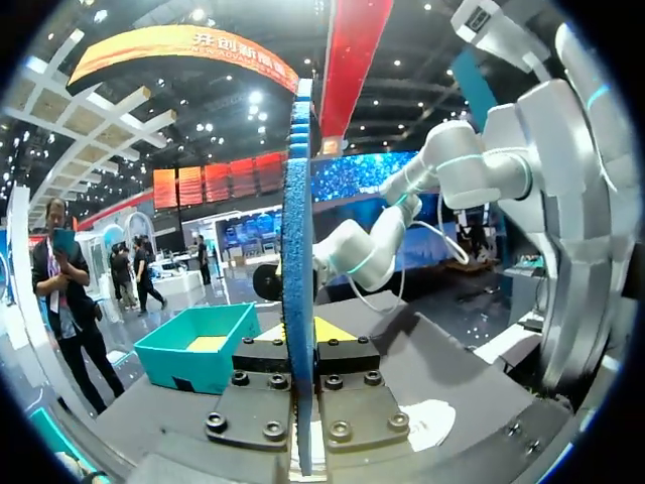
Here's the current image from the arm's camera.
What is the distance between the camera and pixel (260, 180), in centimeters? 622.4
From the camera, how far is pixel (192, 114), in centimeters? 428.9
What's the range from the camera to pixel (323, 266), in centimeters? 44.5
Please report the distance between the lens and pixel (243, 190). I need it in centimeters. 616.8
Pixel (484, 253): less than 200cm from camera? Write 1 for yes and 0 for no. 0
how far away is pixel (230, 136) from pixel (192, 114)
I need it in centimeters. 144.5
